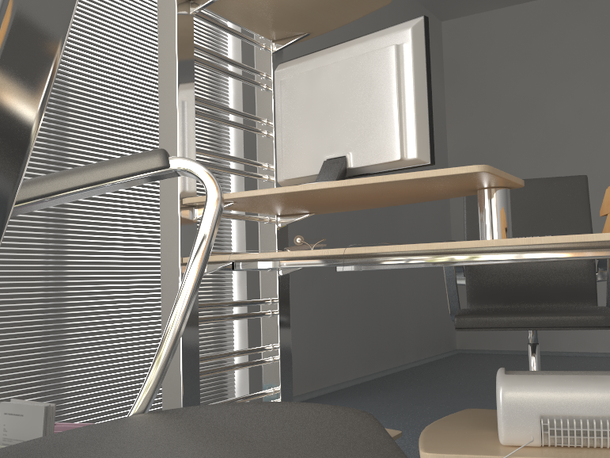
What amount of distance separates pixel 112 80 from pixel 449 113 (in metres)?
3.97

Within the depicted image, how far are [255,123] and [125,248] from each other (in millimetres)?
1112

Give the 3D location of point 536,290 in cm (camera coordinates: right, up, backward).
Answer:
(89, -24, -269)

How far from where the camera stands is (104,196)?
2892 millimetres

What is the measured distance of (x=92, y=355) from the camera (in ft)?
9.14

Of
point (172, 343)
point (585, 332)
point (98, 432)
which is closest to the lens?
point (98, 432)

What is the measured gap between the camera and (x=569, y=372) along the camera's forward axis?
1582 mm

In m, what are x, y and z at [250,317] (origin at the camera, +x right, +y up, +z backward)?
(-0.17, -0.27, -2.18)

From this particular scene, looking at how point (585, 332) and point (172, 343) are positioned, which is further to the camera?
point (585, 332)

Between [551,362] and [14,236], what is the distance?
4104 millimetres

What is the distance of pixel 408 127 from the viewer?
1720 mm

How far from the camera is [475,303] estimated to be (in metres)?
2.77

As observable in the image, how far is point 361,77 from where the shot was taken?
71.3 inches

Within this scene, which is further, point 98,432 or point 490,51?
point 490,51

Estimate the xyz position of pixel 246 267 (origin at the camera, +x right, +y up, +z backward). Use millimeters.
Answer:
(-150, -98, -1798)

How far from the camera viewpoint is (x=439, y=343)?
582 cm

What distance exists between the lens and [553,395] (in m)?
1.50

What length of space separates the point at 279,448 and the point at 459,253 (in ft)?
4.20

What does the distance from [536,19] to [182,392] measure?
519 centimetres

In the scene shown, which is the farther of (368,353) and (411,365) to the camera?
(411,365)

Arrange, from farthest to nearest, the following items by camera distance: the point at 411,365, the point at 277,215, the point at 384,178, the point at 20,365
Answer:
the point at 411,365 → the point at 20,365 → the point at 277,215 → the point at 384,178

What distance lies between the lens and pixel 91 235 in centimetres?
283

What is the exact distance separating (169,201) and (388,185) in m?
0.63
